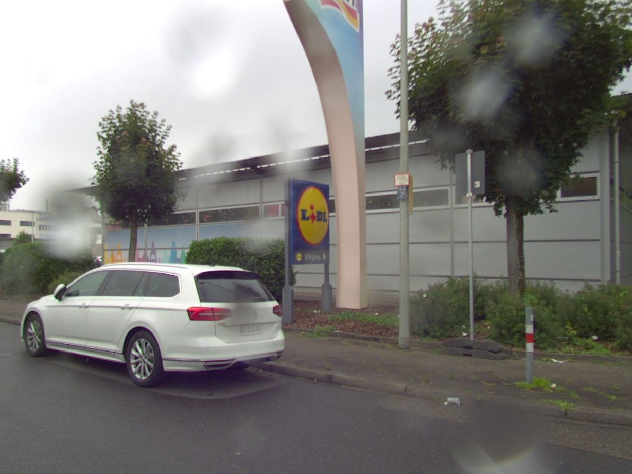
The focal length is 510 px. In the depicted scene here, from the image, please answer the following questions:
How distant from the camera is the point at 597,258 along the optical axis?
14196 mm

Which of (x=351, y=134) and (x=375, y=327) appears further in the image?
(x=351, y=134)

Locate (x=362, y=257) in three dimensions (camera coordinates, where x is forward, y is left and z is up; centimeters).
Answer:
(1267, -107, -47)

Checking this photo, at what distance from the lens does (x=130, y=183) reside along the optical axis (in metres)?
15.0

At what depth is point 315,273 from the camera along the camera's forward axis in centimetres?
1882

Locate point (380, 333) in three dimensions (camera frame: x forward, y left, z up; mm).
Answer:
(9459, -1117, -1681)

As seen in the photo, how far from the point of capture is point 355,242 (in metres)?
12.8

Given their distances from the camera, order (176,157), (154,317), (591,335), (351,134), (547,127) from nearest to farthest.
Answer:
(154,317) < (591,335) < (547,127) < (351,134) < (176,157)

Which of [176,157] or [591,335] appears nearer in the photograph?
[591,335]

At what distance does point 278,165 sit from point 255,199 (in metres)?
1.80

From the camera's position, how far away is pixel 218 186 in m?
21.8

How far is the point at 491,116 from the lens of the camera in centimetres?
881

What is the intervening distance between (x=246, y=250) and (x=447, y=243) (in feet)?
21.6

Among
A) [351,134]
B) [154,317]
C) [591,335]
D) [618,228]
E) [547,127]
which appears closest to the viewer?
[154,317]

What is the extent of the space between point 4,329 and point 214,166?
425 inches

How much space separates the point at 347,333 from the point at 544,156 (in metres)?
4.61

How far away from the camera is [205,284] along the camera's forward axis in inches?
227

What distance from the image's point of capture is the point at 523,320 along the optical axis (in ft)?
27.2

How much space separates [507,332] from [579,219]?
24.0 ft

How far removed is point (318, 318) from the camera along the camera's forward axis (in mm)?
11133

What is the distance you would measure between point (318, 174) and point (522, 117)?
393 inches

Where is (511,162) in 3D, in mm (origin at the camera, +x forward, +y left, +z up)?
(9784, -3422, 1285)

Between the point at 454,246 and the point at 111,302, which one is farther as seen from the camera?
the point at 454,246
